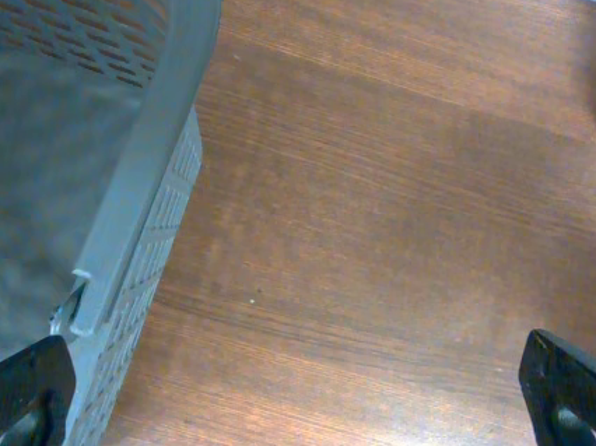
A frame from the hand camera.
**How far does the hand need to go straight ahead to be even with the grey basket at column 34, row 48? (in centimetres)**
35.1 cm

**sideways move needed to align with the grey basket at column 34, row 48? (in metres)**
Left by 0.240 m

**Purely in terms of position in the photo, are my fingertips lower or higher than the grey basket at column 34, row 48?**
Lower

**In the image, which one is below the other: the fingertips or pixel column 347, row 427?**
Pixel column 347, row 427

